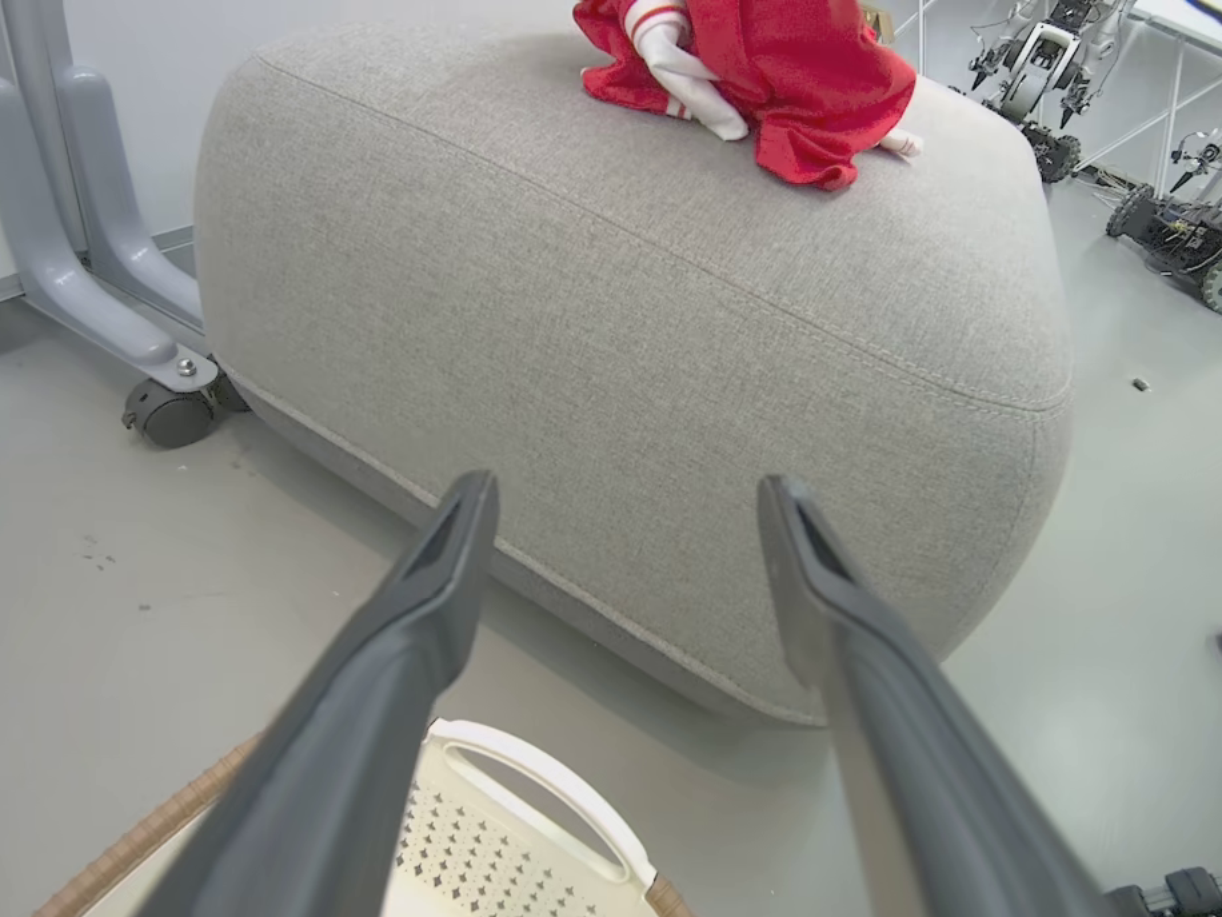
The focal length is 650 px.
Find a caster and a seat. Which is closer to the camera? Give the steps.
Caster: pixel (166, 409), depth: about 52.8 cm
Seat: pixel (621, 294), depth: about 31.4 cm
Compare the depths: 31.4 < 52.8
Closer to the camera: seat
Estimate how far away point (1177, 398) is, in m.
1.255
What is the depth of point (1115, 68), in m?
2.727
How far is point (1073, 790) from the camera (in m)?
0.545
